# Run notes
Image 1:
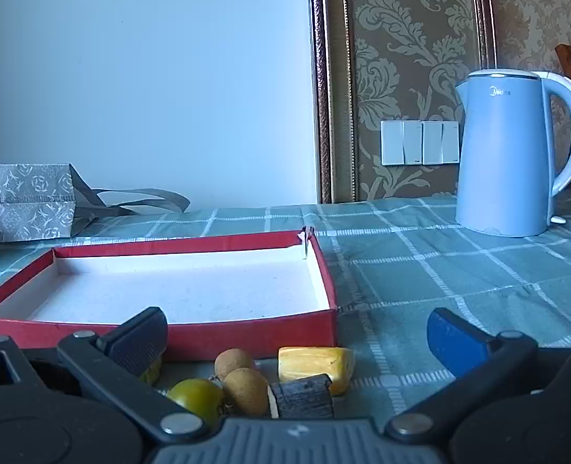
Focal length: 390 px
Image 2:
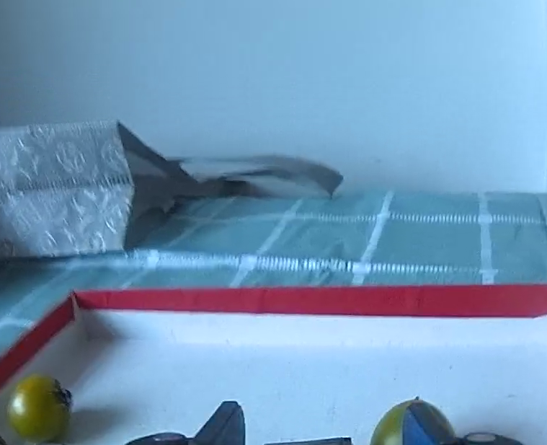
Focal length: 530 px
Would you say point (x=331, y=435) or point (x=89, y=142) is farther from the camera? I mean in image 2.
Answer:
point (x=89, y=142)
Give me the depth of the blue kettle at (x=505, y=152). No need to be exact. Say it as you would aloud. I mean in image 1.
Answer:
nineteen inches
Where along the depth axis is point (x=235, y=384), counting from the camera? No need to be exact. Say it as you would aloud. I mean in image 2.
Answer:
eleven inches
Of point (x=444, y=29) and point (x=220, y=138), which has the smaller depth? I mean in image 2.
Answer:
point (x=444, y=29)
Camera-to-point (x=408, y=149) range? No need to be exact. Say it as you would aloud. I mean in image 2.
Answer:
twenty-six inches
